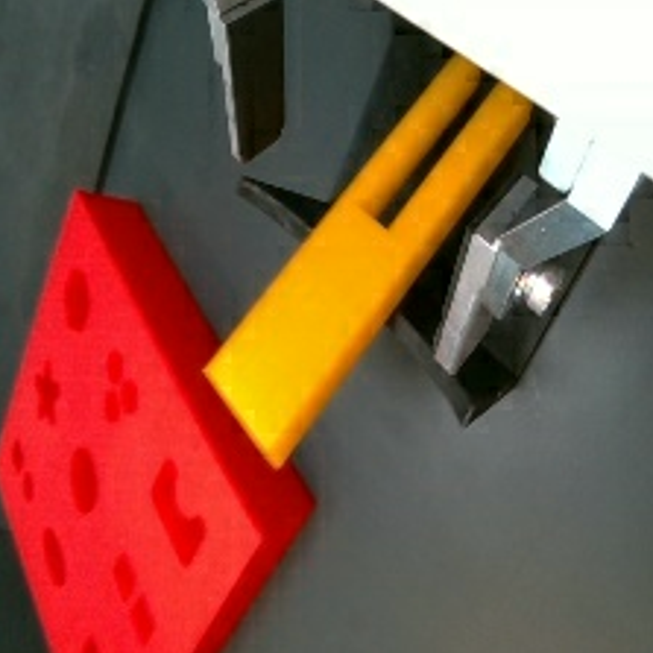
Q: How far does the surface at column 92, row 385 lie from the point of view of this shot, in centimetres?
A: 30.8 cm.
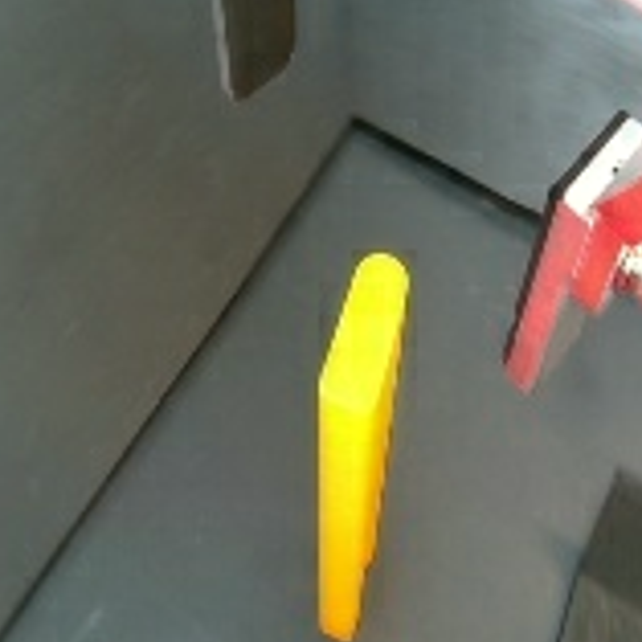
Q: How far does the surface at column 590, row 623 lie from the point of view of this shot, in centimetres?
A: 27.6 cm.
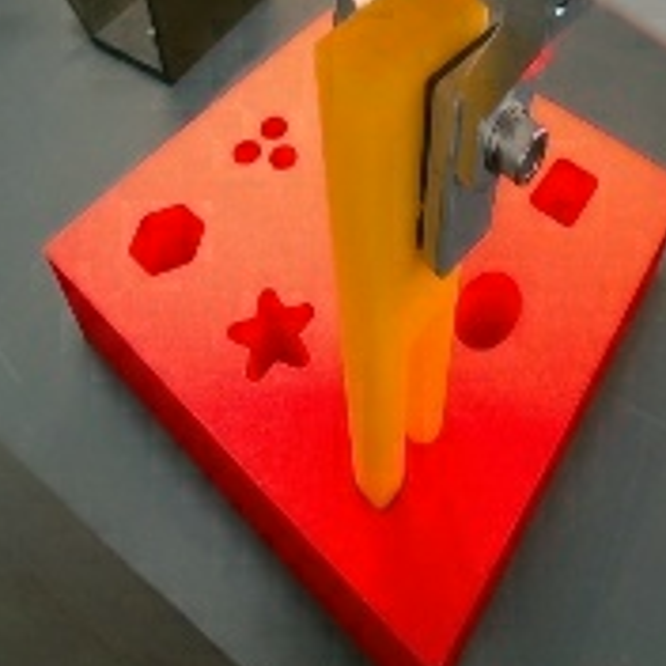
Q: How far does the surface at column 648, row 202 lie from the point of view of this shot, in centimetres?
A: 28.0 cm.
